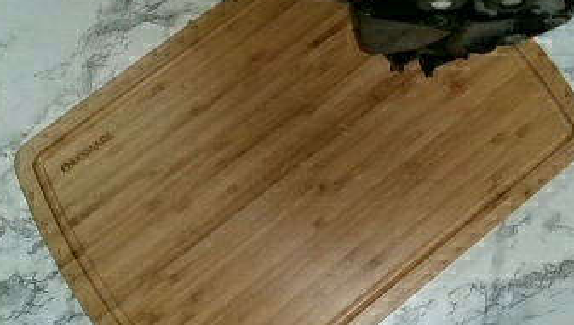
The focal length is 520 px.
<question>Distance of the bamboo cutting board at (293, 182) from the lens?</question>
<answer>The camera sees the bamboo cutting board at (293, 182) at a depth of 42.4cm.</answer>
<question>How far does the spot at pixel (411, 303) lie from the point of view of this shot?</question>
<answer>The z-distance from the camera to the spot at pixel (411, 303) is 40.1cm.</answer>
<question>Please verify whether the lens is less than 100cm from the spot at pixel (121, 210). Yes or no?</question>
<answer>yes</answer>
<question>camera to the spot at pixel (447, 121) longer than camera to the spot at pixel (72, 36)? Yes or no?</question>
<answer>no</answer>
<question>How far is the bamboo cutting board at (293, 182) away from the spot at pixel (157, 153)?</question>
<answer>The spot at pixel (157, 153) lies at a distance from the bamboo cutting board at (293, 182) of about 11.6cm.</answer>
